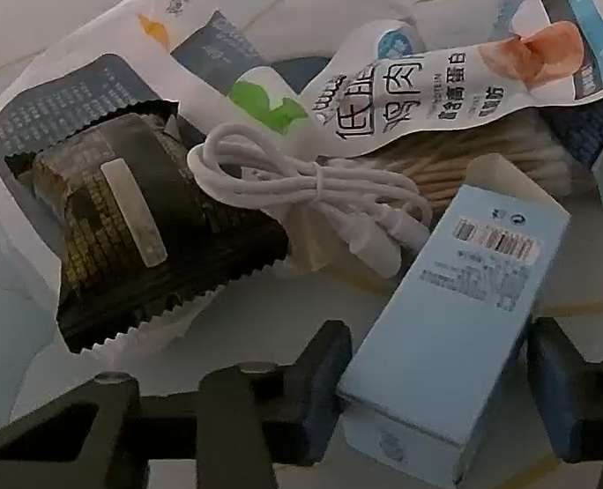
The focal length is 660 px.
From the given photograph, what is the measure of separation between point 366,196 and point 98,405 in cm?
9.3

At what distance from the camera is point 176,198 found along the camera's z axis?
14.8 centimetres

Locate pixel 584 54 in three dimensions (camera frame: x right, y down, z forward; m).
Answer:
(0.078, -0.054, 0.174)

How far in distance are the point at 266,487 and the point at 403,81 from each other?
0.463ft

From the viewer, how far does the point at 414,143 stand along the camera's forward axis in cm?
18.4

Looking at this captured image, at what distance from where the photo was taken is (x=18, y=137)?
17.6cm

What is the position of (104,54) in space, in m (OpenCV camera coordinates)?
(-0.062, -0.056, 0.197)

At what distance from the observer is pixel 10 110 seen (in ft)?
0.61

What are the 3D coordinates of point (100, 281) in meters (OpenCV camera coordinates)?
(-0.043, 0.008, 0.140)

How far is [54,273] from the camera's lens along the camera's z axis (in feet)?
0.49

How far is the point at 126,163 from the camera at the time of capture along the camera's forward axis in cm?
15.1

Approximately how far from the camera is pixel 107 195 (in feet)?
0.48

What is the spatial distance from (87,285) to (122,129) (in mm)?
42

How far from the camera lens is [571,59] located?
176mm

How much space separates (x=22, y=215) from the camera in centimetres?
15.8

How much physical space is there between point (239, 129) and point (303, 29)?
176 mm

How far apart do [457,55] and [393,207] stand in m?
0.05

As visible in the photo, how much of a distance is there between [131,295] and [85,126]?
0.06m
